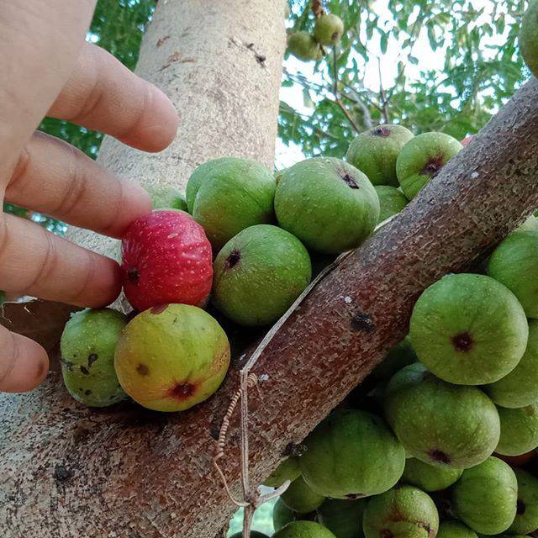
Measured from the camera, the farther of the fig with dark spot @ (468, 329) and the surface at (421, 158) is the surface at (421, 158).
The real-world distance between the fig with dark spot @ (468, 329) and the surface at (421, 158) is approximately 0.095 m.
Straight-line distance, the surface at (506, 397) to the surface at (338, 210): 0.085 m.
